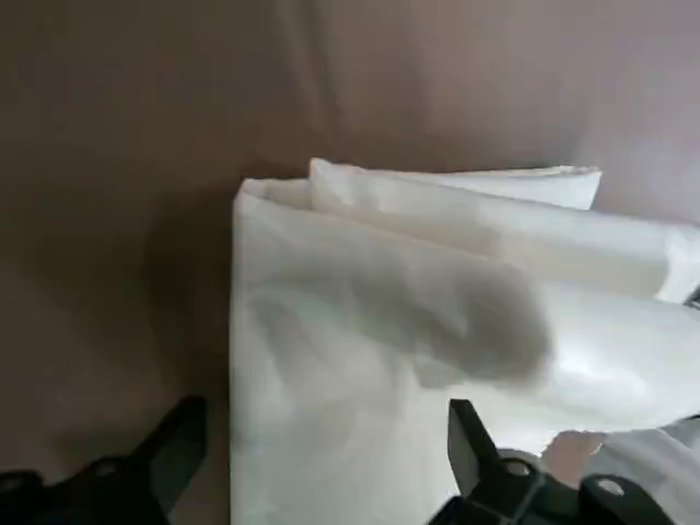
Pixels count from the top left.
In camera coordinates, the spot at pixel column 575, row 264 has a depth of 15.4 centimeters.
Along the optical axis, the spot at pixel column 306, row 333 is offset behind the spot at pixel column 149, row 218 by 2.5 centimeters.
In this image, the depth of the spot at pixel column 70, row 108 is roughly 8.9 centimeters.
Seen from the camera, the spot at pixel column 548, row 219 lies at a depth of 14.8 centimeters.
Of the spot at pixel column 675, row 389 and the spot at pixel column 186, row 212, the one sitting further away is the spot at pixel column 675, row 389.
